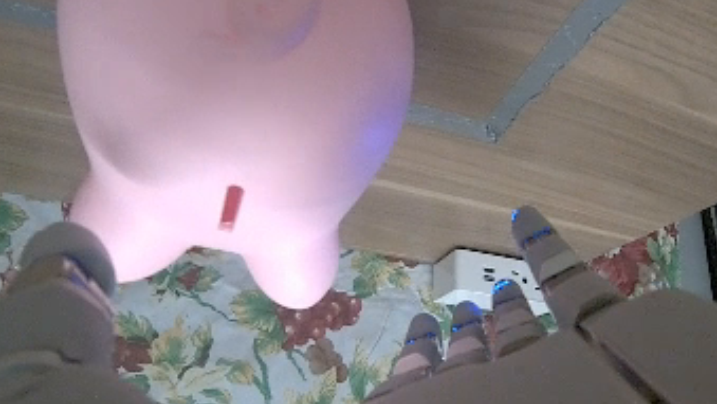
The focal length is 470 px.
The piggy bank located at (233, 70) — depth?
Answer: 135 mm
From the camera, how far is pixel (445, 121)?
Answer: 305 mm
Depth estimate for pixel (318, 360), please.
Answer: 492 mm
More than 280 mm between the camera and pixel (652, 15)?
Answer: Nope
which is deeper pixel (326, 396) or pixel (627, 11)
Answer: Pixel (326, 396)
